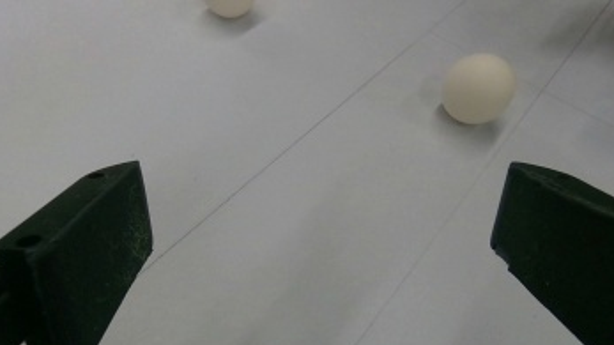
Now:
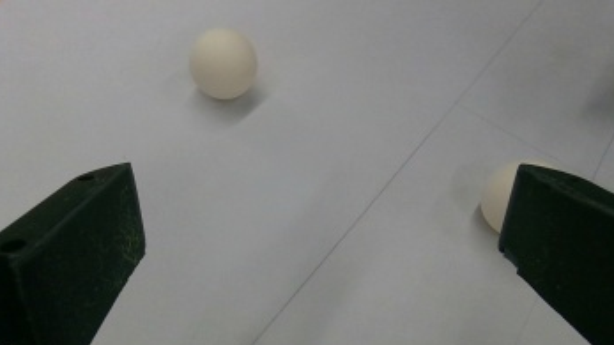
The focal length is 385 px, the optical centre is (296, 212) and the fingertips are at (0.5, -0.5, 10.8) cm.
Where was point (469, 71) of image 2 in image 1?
[444, 9]
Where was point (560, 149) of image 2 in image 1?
[517, 68]
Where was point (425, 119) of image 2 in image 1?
[401, 41]
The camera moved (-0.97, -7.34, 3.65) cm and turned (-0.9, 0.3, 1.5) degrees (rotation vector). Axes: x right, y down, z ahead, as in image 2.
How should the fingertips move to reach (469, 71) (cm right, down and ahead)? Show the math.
Match in image 1: (444, 9)
Lens distortion: small
Without the rotation = (444, 9) rotated by (0.9, -0.3, -1.5) degrees = (437, -2)
Disparity in y = -2 - 71 = -73 px
Pixels from centre = -2 - 212 = -214 px
Depth = (focal length * move down - pixels from centre * move ahead) / disparity = (385 * (-7.34) - (-214) * 3.65) / (-73) = (-2825.9 - (-781.1)) / (-73) = -2044.8 / (-73) = 28.0 cm
Right of the camera = (x - centre x) * depth / focal length = (469 - 296) * 28.0 / 385 = 12.6 cm
Down from the camera = (y - centre y) * depth / focal length = (71 - 212) * 28.0 / 385 = -10.3 cm
Offset = (right, down, depth) - fingertips = (12.6, -10.3, 28.0) - (0.5, -0.5, 10.8) = (12.1, -9.8, 17.2) cm
Is that point where the fingertips would close? no
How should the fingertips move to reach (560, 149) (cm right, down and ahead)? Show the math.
Match in image 1: (517, 68)
Lens distortion: small
Without the rotation = (517, 68) rotated by (0.9, -0.3, -1.5) degrees = (512, 56)
Disparity in y = 56 - 149 = -93 px
Pixels from centre = 56 - 212 = -156 px
Depth = (focal length * move down - pixels from centre * move ahead) / disparity = (385 * (-7.34) - (-156) * 3.65) / (-93) = (-2825.9 - (-569.4)) / (-93) = -2256.5 / (-93) = 24.3 cm
Right of the camera = (x - centre x) * depth / focal length = (560 - 296) * 24.3 / 385 = 16.7 cm
Down from the camera = (y - centre y) * depth / focal length = (149 - 212) * 24.3 / 385 = -4.0 cm
Offset = (right, down, depth) - fingertips = (16.7, -4.0, 24.3) - (0.5, -0.5, 10.8) = (16.2, -3.5, 13.5) cm
Is that point where the fingertips would close? no
